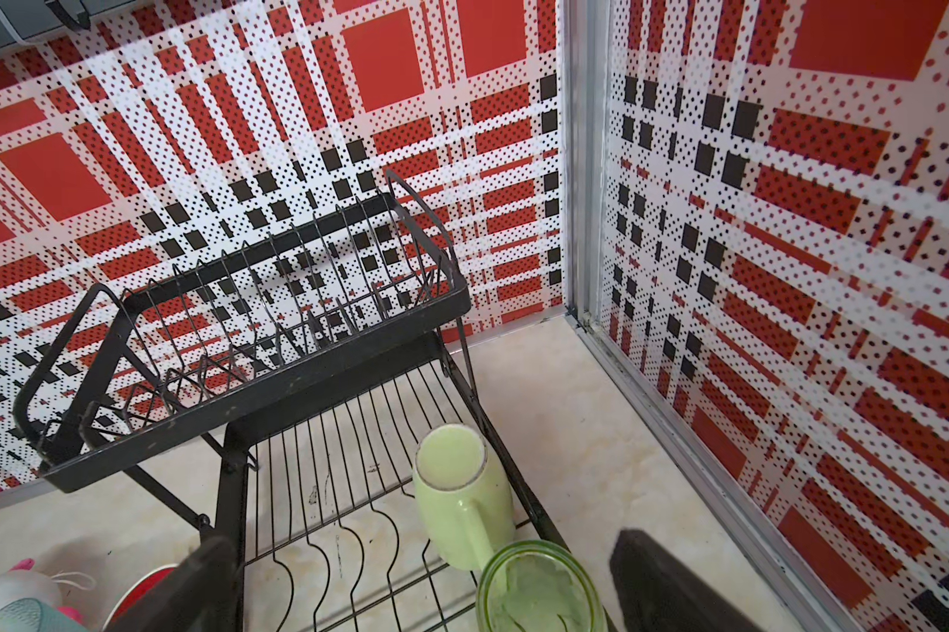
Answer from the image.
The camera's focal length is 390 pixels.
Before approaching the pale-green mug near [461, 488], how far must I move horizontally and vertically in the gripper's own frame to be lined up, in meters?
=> It's 0.028 m to the right and 0.126 m down in the gripper's frame.
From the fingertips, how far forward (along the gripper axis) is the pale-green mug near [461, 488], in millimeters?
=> 150 mm.
